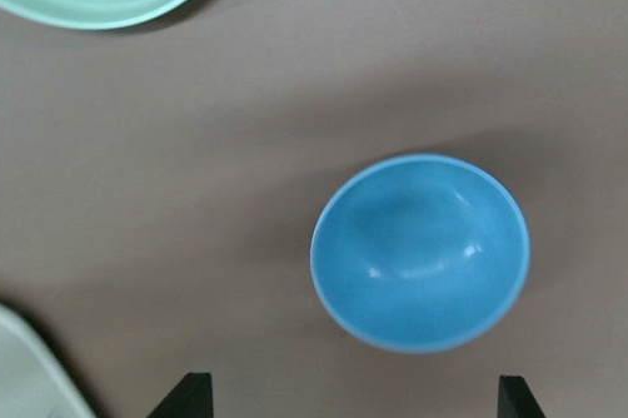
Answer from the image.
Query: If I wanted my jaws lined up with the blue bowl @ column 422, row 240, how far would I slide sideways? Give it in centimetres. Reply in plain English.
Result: The side offset from the fingertips to the blue bowl works out to 3.4 centimetres to the right.
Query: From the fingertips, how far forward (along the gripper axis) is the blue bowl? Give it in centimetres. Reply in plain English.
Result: Along the tool axis, the blue bowl sits beyond the tool tip by 17.6 centimetres.
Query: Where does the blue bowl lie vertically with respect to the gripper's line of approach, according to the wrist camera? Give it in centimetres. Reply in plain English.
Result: From the hand camera's perspective, the blue bowl is offset from the gripper centerline by 2.1 centimetres up.
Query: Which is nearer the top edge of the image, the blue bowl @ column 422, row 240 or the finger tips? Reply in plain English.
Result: The blue bowl @ column 422, row 240 is nearer the top of the image than the finger tips.
